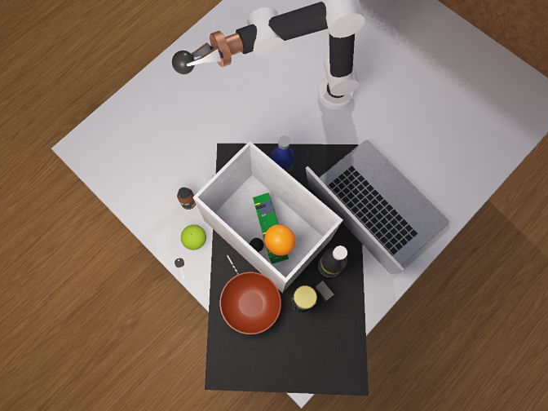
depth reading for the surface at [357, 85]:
135 cm
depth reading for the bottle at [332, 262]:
114 cm
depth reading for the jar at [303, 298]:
118 cm
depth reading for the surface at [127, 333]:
202 cm
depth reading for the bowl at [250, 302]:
128 cm
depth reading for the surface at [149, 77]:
147 cm
